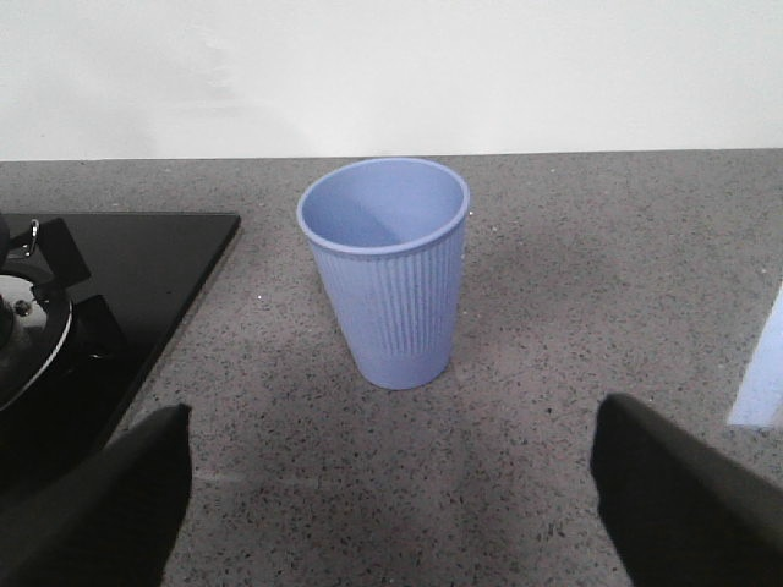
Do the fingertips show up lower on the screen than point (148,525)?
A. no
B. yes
A
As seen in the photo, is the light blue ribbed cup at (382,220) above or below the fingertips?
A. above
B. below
A
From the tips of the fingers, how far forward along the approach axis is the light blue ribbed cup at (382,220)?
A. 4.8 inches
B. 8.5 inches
B
